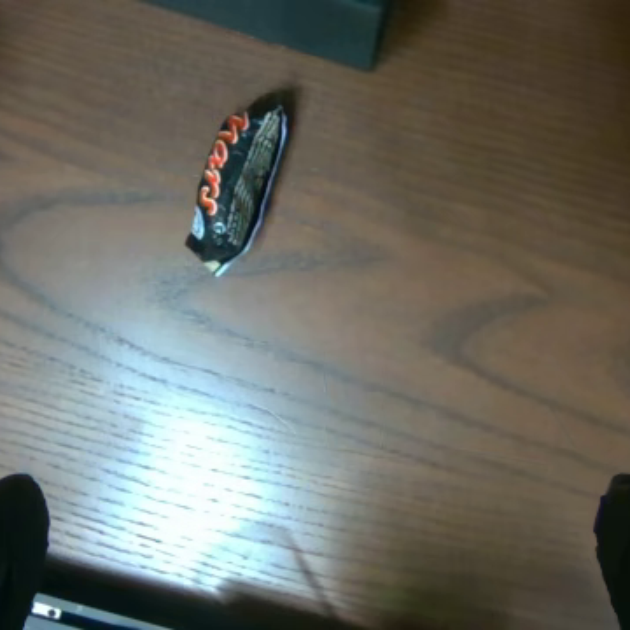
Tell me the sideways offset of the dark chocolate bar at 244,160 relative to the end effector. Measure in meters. Around 0.034 m left.
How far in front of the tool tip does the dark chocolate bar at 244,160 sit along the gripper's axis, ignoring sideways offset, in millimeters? Close to 180 mm.
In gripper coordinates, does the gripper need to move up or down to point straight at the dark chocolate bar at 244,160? It's up.
